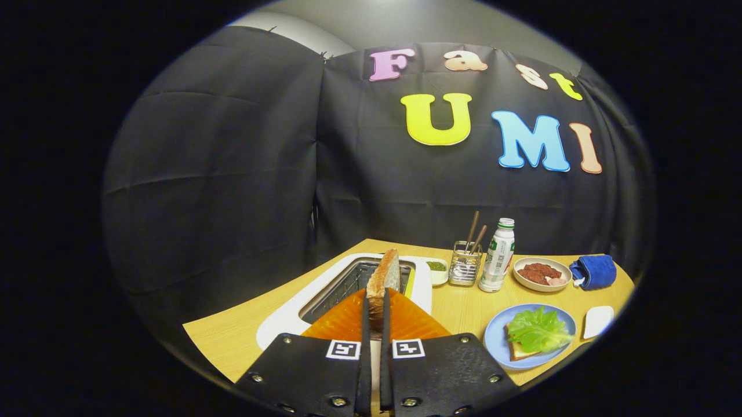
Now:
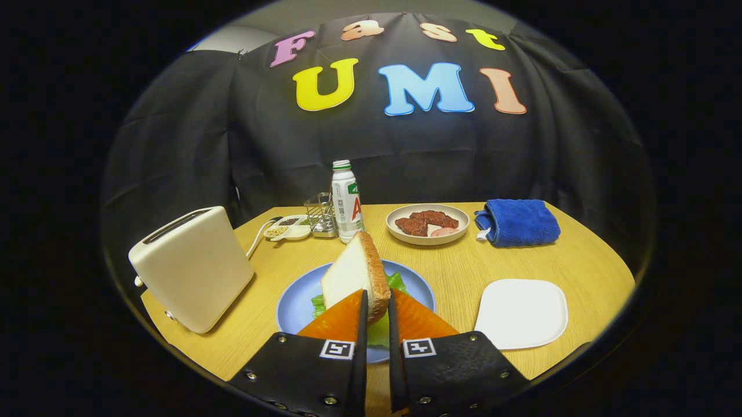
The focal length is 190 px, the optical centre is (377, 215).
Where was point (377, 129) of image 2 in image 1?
[490, 178]
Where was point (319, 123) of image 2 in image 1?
[431, 159]
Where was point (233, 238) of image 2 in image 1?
hidden
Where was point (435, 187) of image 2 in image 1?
[532, 239]
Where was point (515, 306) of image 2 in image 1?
out of view
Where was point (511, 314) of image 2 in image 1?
out of view
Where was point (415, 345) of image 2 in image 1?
on the gripper
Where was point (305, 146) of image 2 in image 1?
[417, 181]
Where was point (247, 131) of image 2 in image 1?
[345, 149]
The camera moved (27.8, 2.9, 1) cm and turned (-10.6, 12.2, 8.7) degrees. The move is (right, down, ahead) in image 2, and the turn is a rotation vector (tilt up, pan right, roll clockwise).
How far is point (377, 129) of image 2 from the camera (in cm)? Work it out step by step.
In image 1: (490, 178)
Lens distortion: too large to triangulate
Estimated depth ≈ 66.4 cm
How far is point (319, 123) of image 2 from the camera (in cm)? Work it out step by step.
In image 1: (431, 159)
Lens distortion: too large to triangulate
Estimated depth ≈ 68.6 cm
